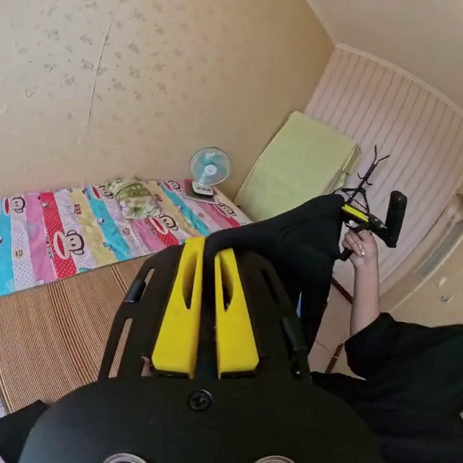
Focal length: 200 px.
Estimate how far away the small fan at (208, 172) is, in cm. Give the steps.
True size ~ 32.7 cm
Edges: (191, 159), (221, 182)
Size in pixels = sqrt((221 - 191)**2 + (182 - 159)**2) = 38 px
Distance from the camera = focal length * true size / size in pixels = 200 * 32.7 / 38 = 172.1 cm
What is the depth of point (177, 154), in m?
1.698
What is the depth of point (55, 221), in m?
1.012
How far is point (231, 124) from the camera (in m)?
1.787
